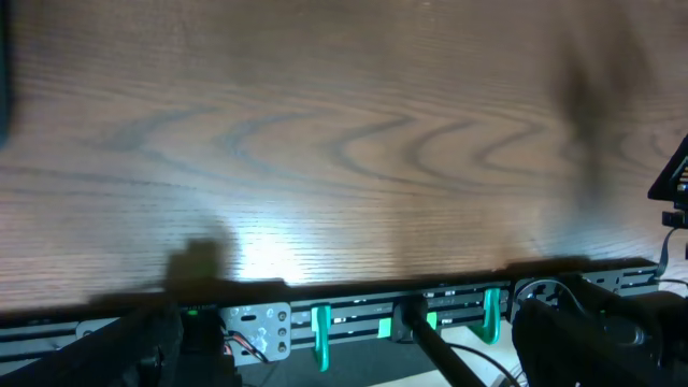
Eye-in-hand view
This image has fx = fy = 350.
how far between the surface at (73,123) and the surface at (455,217)
A rough figure will do. Don't use digits. -> Forty-two centimetres.
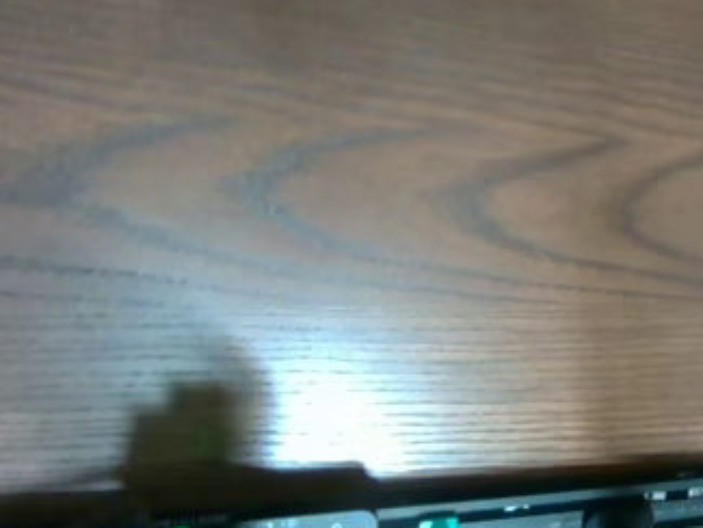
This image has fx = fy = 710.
how far between the surface at (167,405) and the surface at (472,392)
A rough figure will do. Don't use digits. -> Sixteen centimetres.
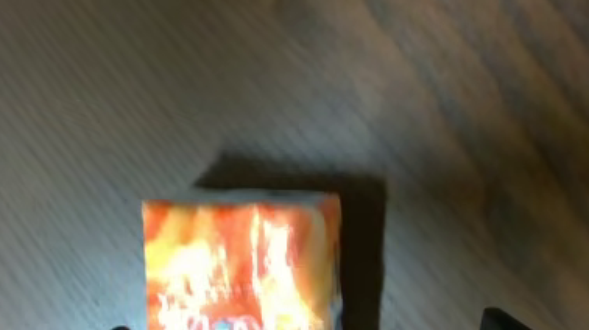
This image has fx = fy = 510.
how far between the surface at (189,243) and the surface at (365,25)
A rough figure will do. Don't use digits. -> Eight centimetres.
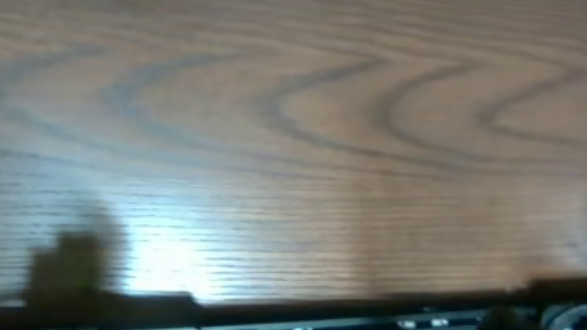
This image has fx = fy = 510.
how far between the surface at (302,217) and the surface at (205,56)
A rough figure will do. Don't use digits. -> Fifteen centimetres.
